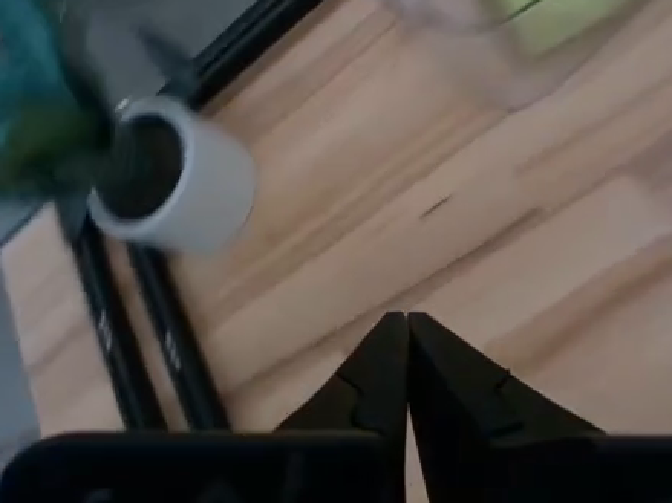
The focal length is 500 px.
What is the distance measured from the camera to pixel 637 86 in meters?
0.28

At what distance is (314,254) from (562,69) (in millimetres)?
203

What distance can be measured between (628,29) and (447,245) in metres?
0.17

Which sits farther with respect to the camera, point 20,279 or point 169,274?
point 20,279

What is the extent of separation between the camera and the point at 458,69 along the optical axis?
333mm

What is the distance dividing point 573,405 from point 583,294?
0.06m

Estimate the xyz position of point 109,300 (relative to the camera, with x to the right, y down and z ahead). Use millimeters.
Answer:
(-189, 41, 424)

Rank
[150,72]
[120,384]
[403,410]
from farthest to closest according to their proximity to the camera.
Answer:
[150,72]
[120,384]
[403,410]

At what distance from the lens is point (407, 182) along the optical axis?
335mm

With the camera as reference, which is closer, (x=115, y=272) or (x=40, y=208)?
(x=115, y=272)

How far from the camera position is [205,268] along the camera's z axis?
0.40 m

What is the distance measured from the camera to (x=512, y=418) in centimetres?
6.0

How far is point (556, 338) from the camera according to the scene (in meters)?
0.27

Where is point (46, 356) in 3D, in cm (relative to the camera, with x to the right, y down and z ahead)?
(-26.7, 9.8, 47.2)

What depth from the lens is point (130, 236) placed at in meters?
0.35

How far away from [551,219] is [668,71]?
10.6 cm

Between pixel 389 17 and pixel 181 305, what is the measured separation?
10.79 inches

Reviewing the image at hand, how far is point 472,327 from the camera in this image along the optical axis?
29.6cm

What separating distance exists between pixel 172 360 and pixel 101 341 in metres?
0.08

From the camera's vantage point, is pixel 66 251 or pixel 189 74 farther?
pixel 66 251

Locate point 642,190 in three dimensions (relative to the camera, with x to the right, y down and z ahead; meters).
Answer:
(0.172, -0.034, 0.266)

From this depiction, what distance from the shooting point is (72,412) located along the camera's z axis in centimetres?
44.2

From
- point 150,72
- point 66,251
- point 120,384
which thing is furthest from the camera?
point 66,251
